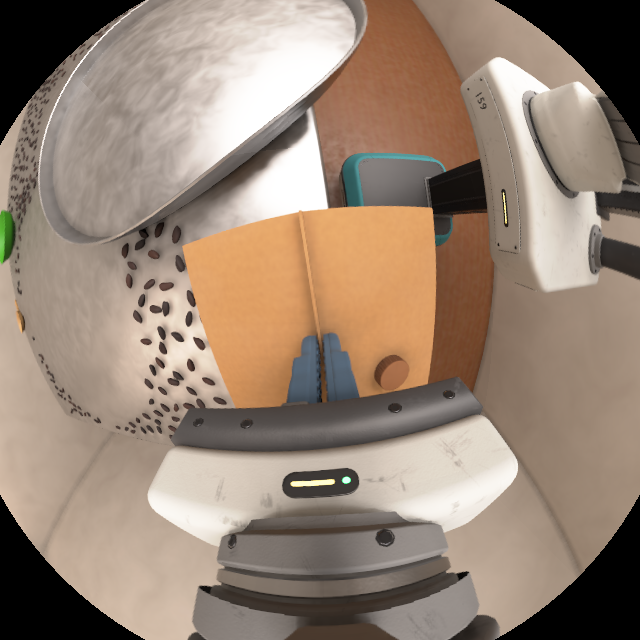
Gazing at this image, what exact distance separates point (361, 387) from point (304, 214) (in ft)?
0.486

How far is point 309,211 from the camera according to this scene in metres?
0.129

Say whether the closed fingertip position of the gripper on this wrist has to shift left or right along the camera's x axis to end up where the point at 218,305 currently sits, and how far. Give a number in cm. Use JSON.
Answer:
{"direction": "left", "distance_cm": 8.7}

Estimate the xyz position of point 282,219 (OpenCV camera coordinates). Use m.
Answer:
(-0.025, -0.066, 0.132)

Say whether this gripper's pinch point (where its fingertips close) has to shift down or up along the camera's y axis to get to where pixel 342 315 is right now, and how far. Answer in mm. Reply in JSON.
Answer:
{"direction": "up", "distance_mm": 23}

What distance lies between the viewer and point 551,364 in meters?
0.691

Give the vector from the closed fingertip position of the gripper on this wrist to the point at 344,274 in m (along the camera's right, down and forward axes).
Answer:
(0.016, -0.051, -0.013)

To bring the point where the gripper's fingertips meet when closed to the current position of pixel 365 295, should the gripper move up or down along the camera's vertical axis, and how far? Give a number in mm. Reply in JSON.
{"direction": "up", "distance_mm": 38}

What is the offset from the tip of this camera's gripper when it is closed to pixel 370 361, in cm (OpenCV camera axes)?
(4.2, 1.6, 1.8)

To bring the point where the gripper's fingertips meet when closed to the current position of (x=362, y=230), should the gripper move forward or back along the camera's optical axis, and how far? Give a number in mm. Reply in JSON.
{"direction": "back", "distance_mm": 20}

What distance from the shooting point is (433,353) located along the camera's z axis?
1349mm

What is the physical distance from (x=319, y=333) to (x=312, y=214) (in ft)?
0.261

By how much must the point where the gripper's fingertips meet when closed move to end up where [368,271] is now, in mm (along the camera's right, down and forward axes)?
(34, -55, -9)

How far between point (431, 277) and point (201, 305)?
206 mm

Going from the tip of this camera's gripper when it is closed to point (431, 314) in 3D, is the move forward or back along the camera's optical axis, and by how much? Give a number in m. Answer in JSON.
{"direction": "forward", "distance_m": 0.023}

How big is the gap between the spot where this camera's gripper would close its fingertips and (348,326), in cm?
2.5

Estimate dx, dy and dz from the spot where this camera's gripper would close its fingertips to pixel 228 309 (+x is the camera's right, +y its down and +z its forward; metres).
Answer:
(-0.077, -0.028, 0.008)

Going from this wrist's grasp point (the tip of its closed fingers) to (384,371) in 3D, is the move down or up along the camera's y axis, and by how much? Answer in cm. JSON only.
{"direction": "down", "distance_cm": 2.3}

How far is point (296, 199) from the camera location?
30.8cm

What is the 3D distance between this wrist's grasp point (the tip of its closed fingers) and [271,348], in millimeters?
43
